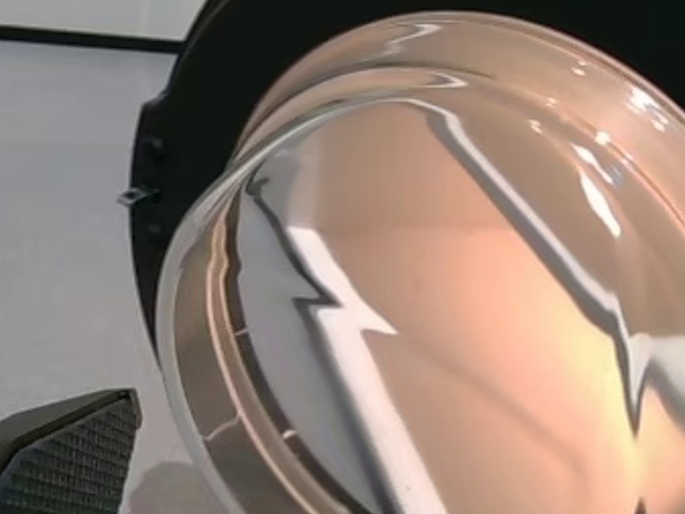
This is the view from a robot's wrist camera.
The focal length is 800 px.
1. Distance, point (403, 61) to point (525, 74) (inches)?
1.9
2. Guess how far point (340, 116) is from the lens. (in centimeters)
32.3
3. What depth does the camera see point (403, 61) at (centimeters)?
31.0
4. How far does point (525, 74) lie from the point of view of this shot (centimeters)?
28.8
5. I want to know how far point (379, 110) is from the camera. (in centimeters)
31.6
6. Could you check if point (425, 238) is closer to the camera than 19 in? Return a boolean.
true
